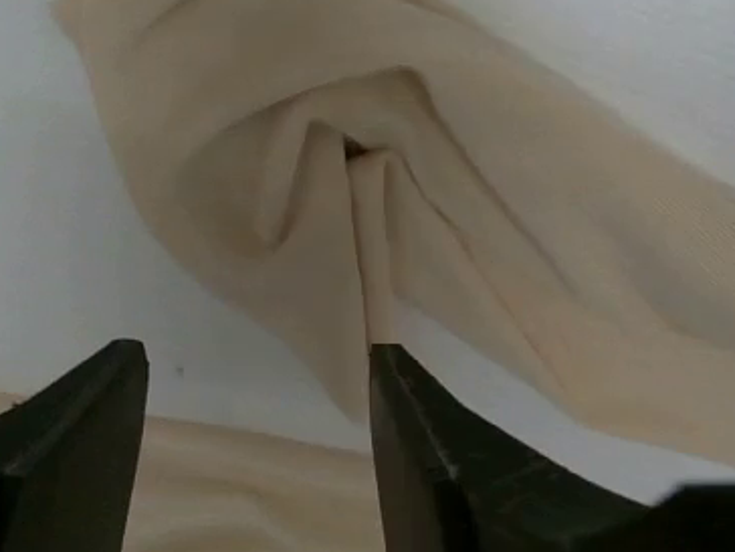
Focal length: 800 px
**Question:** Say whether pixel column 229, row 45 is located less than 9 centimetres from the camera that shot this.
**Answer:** nope

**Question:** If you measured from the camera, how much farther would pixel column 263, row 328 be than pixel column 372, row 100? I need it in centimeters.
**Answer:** 3.7 centimetres

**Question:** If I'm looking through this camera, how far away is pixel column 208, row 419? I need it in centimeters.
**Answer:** 27.7 centimetres

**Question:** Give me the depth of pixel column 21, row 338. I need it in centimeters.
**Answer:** 27.2 centimetres

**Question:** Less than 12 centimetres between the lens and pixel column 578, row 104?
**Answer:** nope

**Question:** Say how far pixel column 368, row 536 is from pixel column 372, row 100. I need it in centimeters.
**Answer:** 16.1 centimetres

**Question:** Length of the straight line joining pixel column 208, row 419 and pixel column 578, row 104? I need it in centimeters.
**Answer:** 16.0 centimetres

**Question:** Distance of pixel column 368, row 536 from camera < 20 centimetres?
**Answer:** nope

